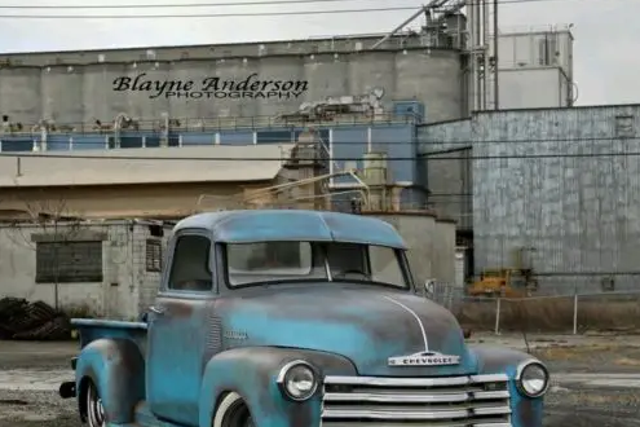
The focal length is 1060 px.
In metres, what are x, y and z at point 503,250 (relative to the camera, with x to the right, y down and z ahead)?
(11.03, 2.21, 63.69)

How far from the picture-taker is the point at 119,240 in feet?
114

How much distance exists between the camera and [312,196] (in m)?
47.0

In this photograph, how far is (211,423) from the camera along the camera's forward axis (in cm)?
774

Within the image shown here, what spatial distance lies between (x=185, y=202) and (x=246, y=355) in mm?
40873

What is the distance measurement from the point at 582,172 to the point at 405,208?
49.8ft

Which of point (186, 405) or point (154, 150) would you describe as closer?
point (186, 405)

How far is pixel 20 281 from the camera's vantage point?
116ft

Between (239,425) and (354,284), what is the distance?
1.59 meters

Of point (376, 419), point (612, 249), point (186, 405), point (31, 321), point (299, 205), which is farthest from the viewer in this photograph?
point (612, 249)

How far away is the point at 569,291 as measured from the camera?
204 ft

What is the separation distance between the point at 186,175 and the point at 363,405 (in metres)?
42.1

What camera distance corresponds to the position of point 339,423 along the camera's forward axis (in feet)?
22.9

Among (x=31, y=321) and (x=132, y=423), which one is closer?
(x=132, y=423)

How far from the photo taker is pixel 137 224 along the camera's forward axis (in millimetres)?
34867

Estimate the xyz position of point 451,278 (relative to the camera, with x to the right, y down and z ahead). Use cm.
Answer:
(628, 311, 5044)

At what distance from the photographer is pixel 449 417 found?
23.3 feet

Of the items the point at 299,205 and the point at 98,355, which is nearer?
the point at 98,355

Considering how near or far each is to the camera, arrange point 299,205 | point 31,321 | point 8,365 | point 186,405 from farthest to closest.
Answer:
point 299,205
point 31,321
point 8,365
point 186,405

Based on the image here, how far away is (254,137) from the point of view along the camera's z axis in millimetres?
72550

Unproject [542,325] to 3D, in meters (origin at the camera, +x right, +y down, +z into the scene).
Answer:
(7.51, 3.78, 35.76)

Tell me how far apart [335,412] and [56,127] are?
73.7 m

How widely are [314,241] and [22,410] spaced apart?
608cm
